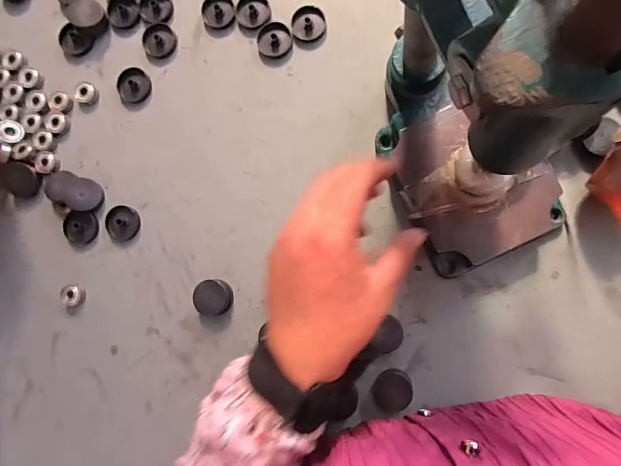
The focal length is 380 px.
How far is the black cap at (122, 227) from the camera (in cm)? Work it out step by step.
Edges: (122, 205), (122, 243)
Actual size ≈ 3.7 cm
Size in the image = 243 - 205 = 38 px
Distance from the camera = focal length × actual size / size in the image = 380 × 3.7 / 38 = 37.0 cm
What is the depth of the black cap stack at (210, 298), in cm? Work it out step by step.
Edges: (192, 298), (233, 298)
Actual size ≈ 3.9 cm
Size in the image = 233 - 192 = 41 px
Distance from the camera = focal length × actual size / size in the image = 380 × 3.9 / 41 = 36.1 cm
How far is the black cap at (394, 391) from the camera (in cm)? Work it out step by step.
Edges: (391, 368), (391, 414)
Actual size ≈ 4.0 cm
Size in the image = 414 - 368 = 46 px
Distance from the camera = focal length × actual size / size in the image = 380 × 4.0 / 46 = 33.0 cm
